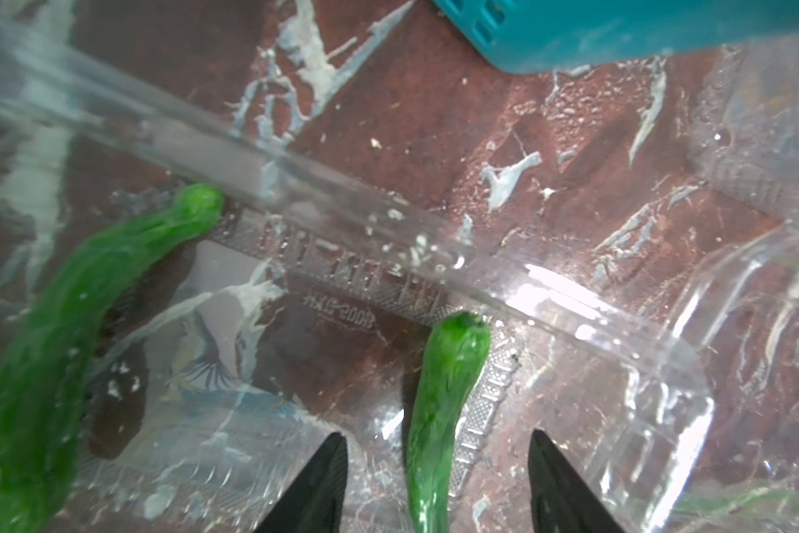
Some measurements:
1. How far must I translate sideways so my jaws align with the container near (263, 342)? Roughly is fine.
2 inches left
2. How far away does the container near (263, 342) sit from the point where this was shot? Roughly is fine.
4 inches
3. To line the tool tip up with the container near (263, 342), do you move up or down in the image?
up
